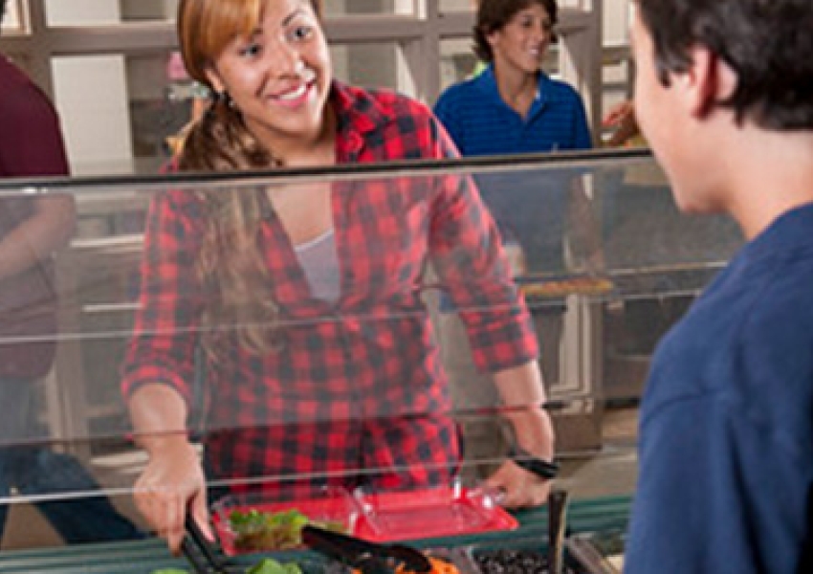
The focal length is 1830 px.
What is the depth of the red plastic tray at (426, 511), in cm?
238.4
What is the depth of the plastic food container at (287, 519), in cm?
234.8
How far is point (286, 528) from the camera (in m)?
2.334
